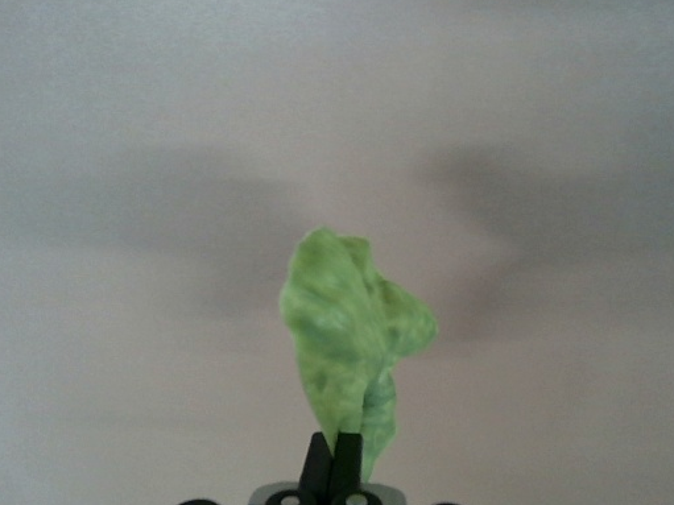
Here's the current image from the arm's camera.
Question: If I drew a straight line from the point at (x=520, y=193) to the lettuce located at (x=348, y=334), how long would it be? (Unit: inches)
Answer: About 6.7in

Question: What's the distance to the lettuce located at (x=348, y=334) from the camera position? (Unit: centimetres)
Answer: About 15.6cm

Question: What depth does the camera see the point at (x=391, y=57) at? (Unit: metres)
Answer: About 0.256m

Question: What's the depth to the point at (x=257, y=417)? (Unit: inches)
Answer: About 15.5in

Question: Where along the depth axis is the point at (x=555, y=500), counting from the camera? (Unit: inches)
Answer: About 16.0in

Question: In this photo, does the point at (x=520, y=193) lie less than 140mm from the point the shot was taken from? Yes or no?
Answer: No

